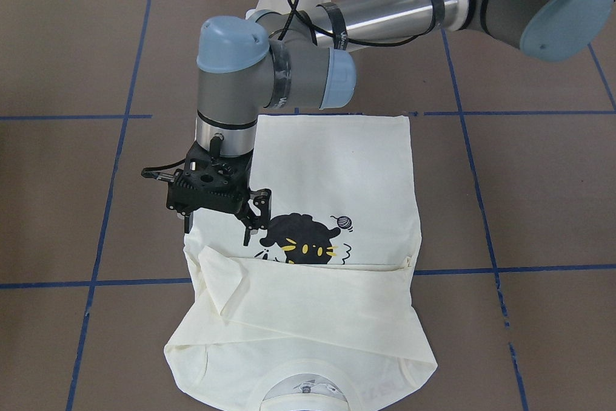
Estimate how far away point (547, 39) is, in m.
0.597
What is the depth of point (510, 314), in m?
0.816
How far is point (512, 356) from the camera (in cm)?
78.4
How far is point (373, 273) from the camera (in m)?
0.824
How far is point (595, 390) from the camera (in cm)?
76.5
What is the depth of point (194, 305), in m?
0.788
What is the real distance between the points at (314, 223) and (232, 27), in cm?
48.0
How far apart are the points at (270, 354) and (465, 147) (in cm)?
63.3
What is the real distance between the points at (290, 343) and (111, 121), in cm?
65.7
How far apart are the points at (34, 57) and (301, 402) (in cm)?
103.1
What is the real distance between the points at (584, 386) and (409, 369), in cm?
32.5
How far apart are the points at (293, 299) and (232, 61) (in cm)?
48.3
